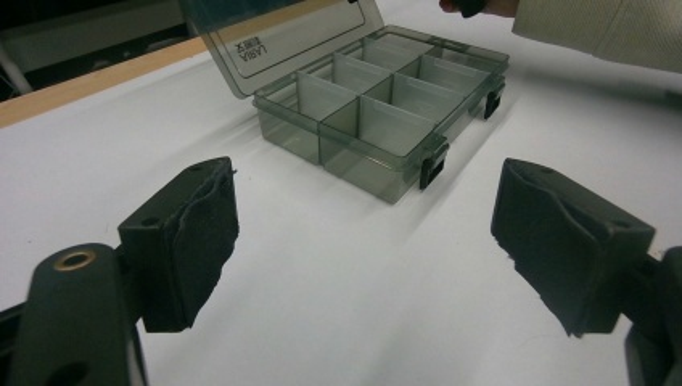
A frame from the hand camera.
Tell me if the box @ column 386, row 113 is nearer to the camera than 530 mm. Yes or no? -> Yes
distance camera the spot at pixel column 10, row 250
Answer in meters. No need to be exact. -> I'd estimate 0.20 m.
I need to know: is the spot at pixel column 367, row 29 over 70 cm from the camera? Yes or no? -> No
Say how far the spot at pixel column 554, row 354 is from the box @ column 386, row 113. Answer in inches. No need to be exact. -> The distance is about 7 in.
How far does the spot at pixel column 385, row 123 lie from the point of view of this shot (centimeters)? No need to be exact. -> That's 26 cm.
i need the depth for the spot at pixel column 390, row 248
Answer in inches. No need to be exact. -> Depth: 8 in.
